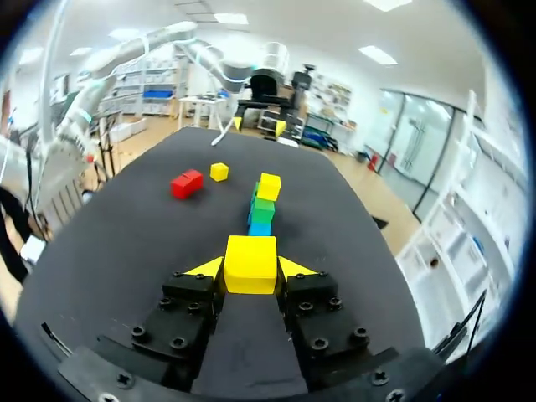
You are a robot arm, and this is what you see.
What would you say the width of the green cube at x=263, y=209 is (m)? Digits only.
0.034

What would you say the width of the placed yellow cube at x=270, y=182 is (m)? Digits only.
0.031

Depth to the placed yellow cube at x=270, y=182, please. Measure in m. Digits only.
0.265

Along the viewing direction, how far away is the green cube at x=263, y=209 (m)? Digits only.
0.256

